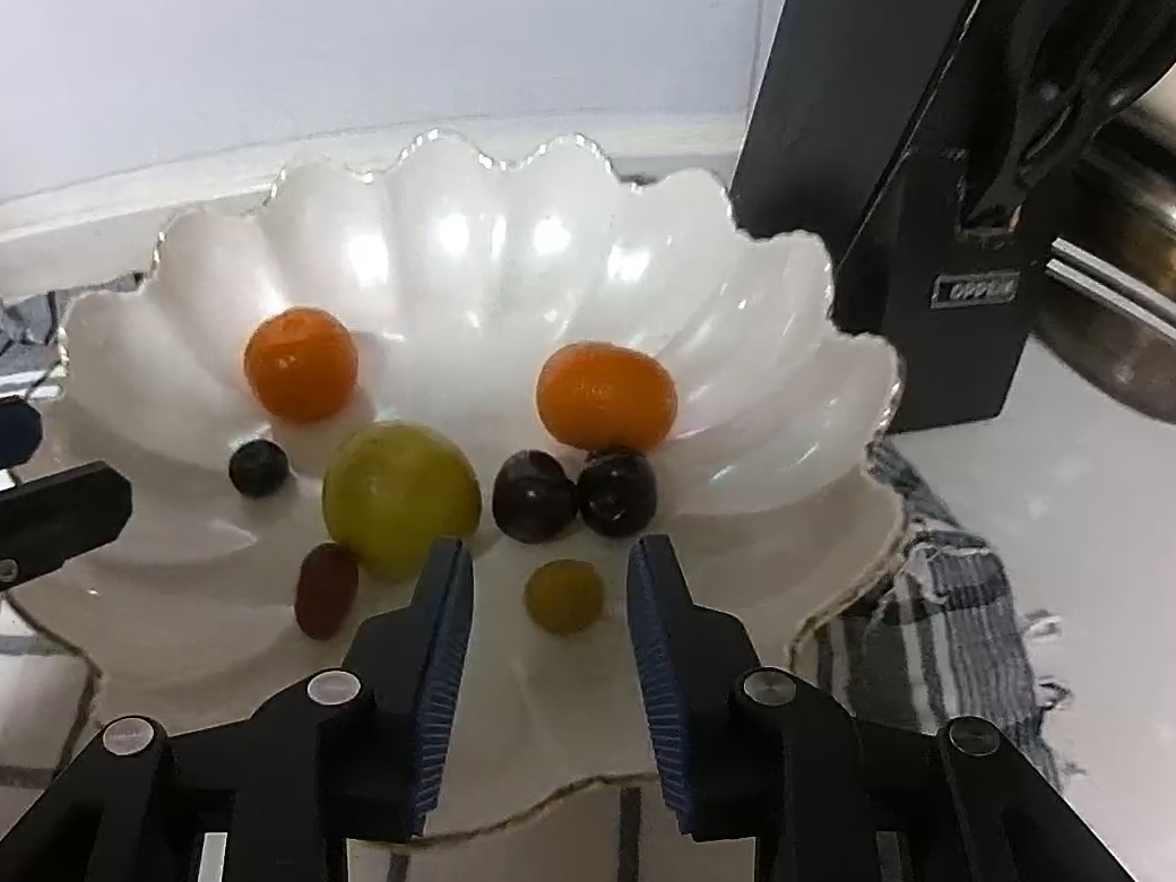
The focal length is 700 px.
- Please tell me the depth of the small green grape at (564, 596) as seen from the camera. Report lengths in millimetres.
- Around 188 millimetres.
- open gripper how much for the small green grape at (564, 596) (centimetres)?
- Somewhere near 2.3 centimetres.
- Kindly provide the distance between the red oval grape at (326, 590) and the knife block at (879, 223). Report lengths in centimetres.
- 20.9 centimetres
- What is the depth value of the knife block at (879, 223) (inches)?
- Looks like 8.4 inches.
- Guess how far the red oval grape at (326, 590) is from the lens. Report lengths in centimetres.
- 18.4 centimetres.
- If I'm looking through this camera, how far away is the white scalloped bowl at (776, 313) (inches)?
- Somewhere near 9.4 inches.
